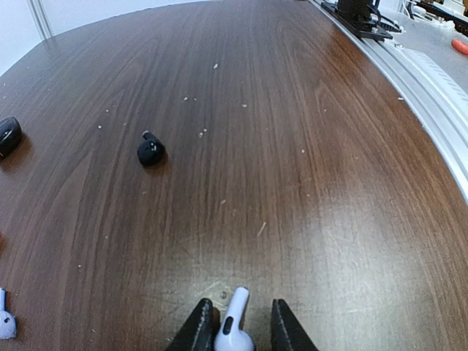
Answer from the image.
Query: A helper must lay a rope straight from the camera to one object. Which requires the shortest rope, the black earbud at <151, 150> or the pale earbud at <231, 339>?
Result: the pale earbud
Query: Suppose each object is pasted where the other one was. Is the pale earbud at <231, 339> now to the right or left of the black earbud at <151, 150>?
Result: left
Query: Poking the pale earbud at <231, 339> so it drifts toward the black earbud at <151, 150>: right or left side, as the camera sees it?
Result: right
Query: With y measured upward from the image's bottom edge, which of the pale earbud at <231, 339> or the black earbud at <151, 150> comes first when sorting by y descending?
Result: the black earbud
